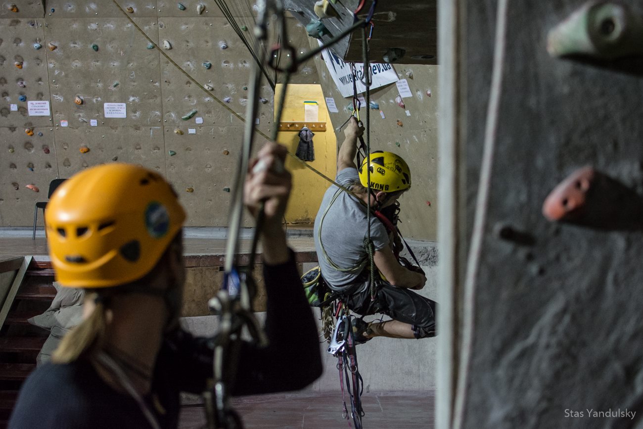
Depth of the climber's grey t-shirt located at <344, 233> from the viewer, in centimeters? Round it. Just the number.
313
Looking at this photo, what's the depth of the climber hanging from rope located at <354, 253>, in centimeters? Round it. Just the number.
316
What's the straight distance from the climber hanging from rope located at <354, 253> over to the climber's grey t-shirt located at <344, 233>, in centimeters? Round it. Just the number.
11
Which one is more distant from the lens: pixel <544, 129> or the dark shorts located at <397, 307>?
dark shorts located at <397, 307>
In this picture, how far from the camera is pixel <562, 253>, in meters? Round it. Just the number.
1.40
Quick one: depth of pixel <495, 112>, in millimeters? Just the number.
1377
